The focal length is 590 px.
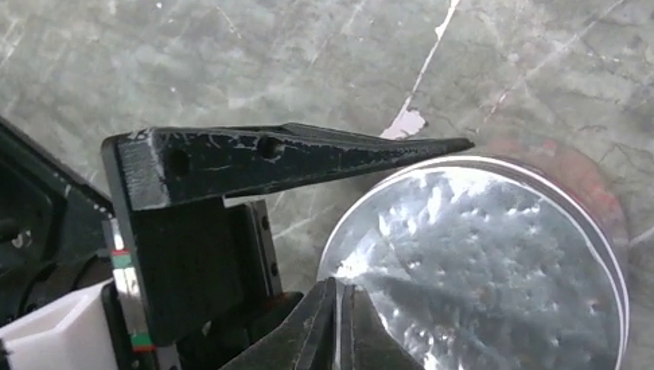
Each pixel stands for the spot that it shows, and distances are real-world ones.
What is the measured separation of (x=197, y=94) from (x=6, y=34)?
15.5 centimetres

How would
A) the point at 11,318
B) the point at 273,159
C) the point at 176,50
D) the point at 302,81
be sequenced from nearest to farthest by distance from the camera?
the point at 273,159, the point at 11,318, the point at 302,81, the point at 176,50

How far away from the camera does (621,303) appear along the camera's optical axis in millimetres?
136

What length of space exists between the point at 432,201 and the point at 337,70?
0.139 meters

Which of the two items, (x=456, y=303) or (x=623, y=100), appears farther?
(x=623, y=100)

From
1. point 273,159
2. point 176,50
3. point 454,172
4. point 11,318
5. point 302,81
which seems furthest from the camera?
point 176,50

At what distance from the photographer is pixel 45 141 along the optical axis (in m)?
0.382

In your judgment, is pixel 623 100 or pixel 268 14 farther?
pixel 268 14

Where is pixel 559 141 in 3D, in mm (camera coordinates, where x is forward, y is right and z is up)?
(234, 95, 18)

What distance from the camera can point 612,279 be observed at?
0.447ft

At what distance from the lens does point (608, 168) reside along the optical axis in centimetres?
22.7

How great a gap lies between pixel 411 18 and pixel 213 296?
148 millimetres

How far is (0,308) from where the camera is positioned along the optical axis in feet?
0.716

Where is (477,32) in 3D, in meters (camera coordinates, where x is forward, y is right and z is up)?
(0.245, 0.063, 0.063)

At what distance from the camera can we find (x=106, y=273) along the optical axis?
0.682 ft

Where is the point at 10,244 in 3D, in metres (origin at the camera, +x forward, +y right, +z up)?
(0.393, -0.208, -0.039)

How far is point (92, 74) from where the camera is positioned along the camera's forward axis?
0.353m

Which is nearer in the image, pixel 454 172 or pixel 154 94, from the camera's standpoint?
pixel 454 172

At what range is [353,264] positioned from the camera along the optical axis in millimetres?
166

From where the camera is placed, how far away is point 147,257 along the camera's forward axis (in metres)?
0.166

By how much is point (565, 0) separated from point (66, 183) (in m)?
0.302

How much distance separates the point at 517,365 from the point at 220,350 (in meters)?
0.106

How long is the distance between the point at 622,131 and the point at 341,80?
0.125 metres
